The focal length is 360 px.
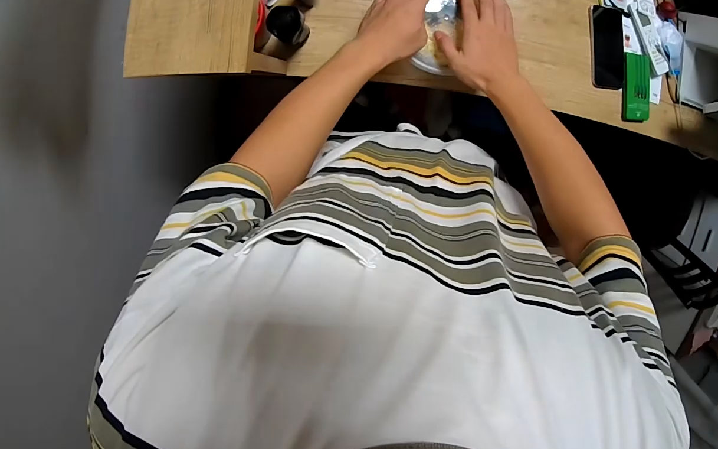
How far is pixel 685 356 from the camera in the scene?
46.18 inches

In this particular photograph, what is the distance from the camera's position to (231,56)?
326 mm

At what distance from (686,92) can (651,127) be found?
12.4 centimetres

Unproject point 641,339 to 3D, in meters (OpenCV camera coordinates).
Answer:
(0.229, 0.097, 0.220)

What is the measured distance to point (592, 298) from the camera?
26.5 cm

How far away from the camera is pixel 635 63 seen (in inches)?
19.65

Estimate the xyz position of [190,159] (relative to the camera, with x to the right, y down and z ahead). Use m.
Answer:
(-0.530, -0.198, 1.036)

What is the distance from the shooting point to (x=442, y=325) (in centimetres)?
19.0

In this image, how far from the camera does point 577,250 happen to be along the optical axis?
0.350 metres

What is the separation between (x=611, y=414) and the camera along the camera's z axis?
0.154 metres

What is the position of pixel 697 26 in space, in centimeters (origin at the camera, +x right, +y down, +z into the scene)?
(69.2, -41.2, 40.9)

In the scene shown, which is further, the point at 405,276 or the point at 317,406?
the point at 405,276

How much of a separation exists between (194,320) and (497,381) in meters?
0.169

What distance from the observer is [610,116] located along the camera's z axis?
1.825ft

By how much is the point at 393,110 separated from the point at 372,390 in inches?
42.41

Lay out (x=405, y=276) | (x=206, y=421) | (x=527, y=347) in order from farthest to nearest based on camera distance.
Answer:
(x=405, y=276), (x=527, y=347), (x=206, y=421)

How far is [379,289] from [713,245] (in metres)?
1.680

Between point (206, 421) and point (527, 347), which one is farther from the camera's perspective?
point (527, 347)

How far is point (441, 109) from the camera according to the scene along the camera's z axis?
120.2 cm

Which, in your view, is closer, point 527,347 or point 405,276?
point 527,347

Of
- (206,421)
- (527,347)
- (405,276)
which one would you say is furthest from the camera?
(405,276)

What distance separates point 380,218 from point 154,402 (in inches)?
7.60

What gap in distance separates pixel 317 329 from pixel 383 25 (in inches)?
14.45
